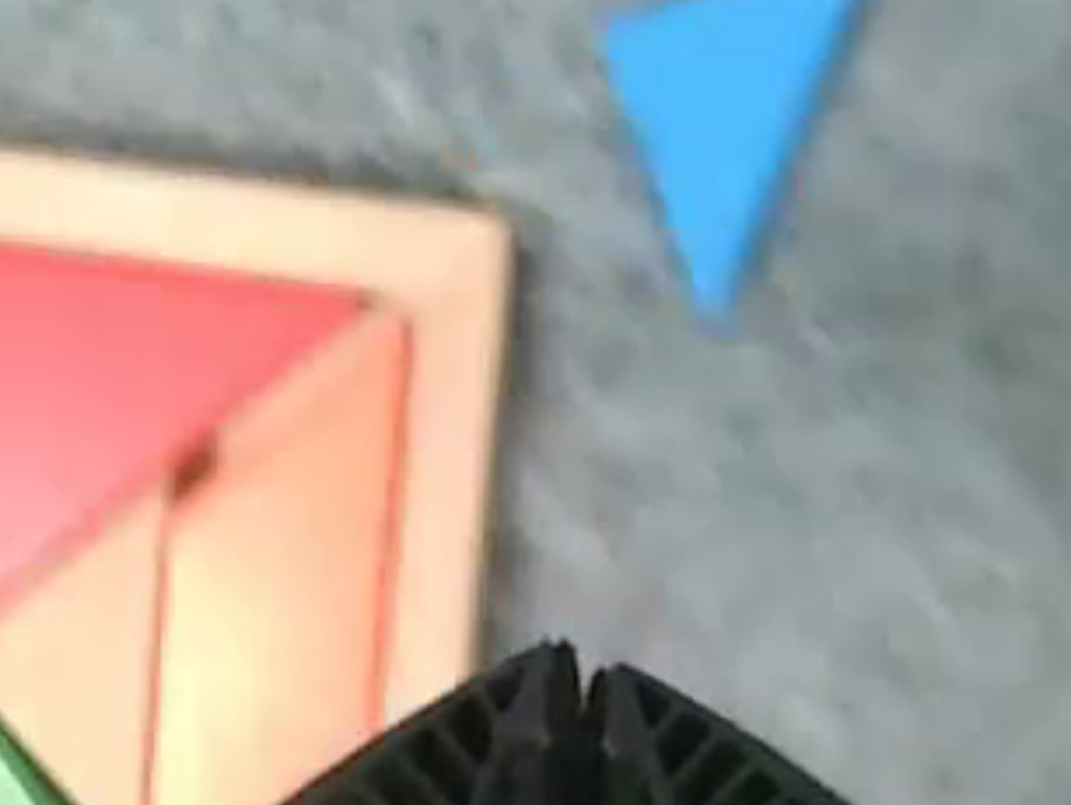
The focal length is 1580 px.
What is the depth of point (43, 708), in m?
0.199
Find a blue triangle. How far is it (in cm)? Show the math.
Location: (740, 85)
Edges: (604, 35), (812, 128)
Size in the image = sqrt((812 - 604)**2 + (128 - 35)**2) = 228 px
Real size ~ 2.7 cm
Distance from the camera = focal length * real size / size in the image = 1580 * 2.7 / 228 = 18.7 cm
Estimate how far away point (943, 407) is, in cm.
19.9
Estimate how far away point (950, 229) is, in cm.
19.5
